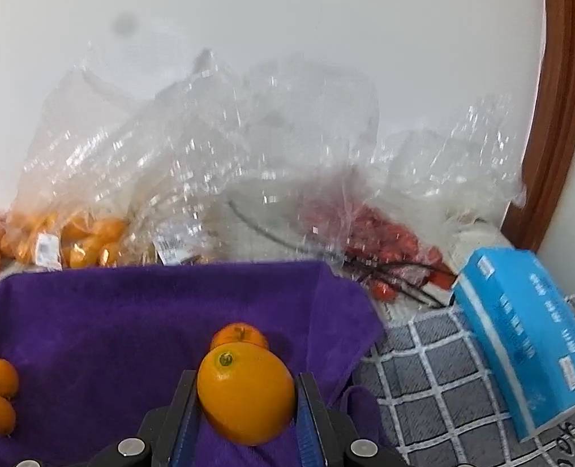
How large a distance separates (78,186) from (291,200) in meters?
0.231

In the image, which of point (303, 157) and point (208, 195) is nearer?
point (303, 157)

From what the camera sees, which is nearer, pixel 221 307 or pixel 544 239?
pixel 221 307

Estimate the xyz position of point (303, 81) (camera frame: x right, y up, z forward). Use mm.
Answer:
(13, 105, 224)

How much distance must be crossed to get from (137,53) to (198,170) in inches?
6.76

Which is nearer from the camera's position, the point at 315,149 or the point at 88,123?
the point at 315,149

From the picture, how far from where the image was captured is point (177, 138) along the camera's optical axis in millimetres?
305

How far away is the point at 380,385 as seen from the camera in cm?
23.7

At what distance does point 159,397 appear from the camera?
0.719 ft

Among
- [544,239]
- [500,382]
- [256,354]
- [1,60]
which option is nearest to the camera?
[256,354]

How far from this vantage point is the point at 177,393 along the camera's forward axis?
3.58 inches

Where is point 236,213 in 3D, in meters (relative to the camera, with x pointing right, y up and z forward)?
(-0.044, 0.018, 0.301)

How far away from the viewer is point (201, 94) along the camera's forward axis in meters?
0.330

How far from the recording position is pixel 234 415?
3.54 inches

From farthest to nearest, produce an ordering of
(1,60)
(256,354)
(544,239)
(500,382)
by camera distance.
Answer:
(544,239) → (1,60) → (500,382) → (256,354)

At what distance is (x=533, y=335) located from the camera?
201mm

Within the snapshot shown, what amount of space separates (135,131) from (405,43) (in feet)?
1.030

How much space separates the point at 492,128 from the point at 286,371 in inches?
13.76

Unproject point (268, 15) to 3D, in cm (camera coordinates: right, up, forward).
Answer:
(-1.3, 23.6, 32.2)

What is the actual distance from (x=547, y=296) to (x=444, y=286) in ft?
0.370

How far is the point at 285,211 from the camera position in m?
0.293

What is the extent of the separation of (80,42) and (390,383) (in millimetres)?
457

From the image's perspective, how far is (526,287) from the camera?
0.768ft
